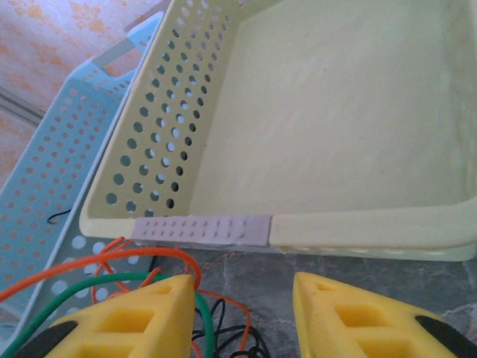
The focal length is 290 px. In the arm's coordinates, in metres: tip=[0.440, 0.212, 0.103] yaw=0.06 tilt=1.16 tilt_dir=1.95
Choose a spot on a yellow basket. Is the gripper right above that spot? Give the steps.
Yellow basket: at (310, 121)
Where the gripper would land: (335, 319)
Error right in the image ≈ 0.008 m (as if seen from straight overhead; perspective puts the point's pixel left of the landing spot)
Error up in the image ≈ 0.130 m
Image right, in the arm's axes = (cos(yaw), sin(yaw)) = (cos(0.06), sin(0.06)) = (0.998, 0.060)
Image up, in the arm's axes = (-sin(yaw), cos(yaw)) = (-0.060, 0.998)
Move = error right · image right + error up · image up = 0.008 · (0.998, 0.060) + 0.130 · (-0.060, 0.998) = (0.000, 0.130) m
Target = tip + move = (0.440, 0.212) + (0.000, 0.130) = (0.440, 0.342) m
Length of the move = √(0.000² + 0.130²) = 0.130 m
Lined up (within 0.02 m)? 0.130 ≥ 0.02, so no
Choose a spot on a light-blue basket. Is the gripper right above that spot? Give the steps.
Light-blue basket: at (47, 184)
Where the gripper would land: (335, 319)
Error right in the image ≈ -0.314 m
Error up in the image ≈ 0.170 m
Image right, in the arm's axes = (cos(yaw), sin(yaw)) = (cos(0.06), sin(0.06)) = (0.998, 0.060)
Image up, in the arm's axes = (-sin(yaw), cos(yaw)) = (-0.060, 0.998)
Move = error right · image right + error up · image up = -0.314 · (0.998, 0.060) + 0.170 · (-0.060, 0.998) = (-0.324, 0.151) m
Target = tip + move = (0.440, 0.212) + (-0.324, 0.151) = (0.116, 0.363) m
Length of the move = √((-0.324)² + 0.151²) = 0.357 m
Lined up (within 0.02 m)? 0.357 ≥ 0.02, so no
